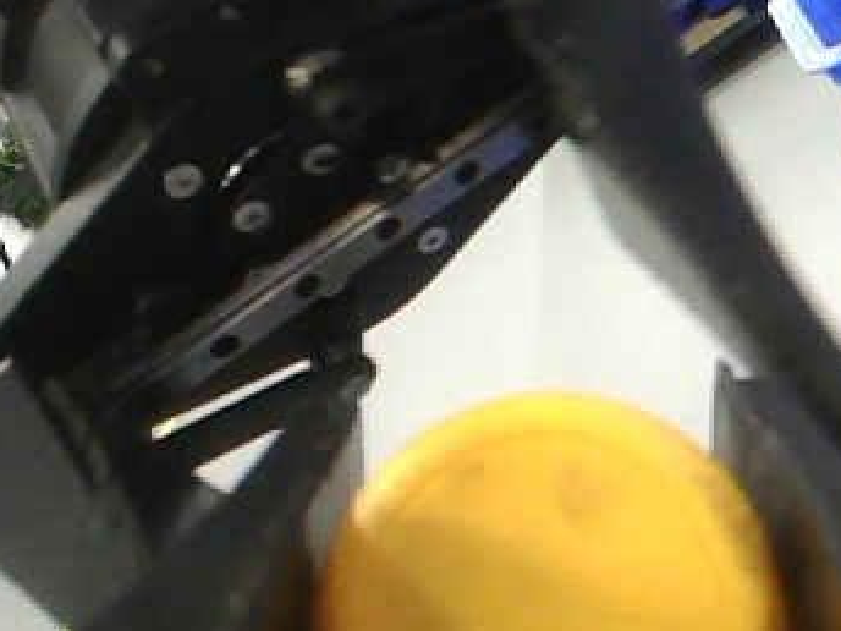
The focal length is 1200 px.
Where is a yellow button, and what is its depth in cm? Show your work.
Position in the image: (553, 590)
Edge pixels: (323, 578), (776, 578)
Span in pixels = 776 − 323 = 453 px
Real span ≈ 3.4 cm
Depth = focal length × real span ÷ span in pixels = 1200 × 3.4 ÷ 453 = 9.0 cm
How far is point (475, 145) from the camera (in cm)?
18.1
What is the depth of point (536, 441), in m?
0.095
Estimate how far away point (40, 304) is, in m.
0.168
